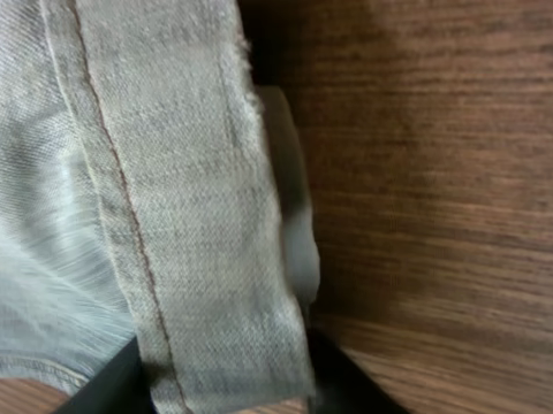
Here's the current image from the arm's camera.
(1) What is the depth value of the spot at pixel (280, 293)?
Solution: About 7.5 cm
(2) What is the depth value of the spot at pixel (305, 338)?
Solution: About 7.6 cm
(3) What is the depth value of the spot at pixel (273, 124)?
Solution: About 8.0 cm
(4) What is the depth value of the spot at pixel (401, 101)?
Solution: About 7.6 cm
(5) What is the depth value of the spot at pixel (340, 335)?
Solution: About 10.0 cm
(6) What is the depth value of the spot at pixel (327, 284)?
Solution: About 9.7 cm
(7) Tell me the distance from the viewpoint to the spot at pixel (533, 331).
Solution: About 8.3 cm
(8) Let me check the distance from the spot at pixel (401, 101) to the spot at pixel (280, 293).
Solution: About 4.5 cm
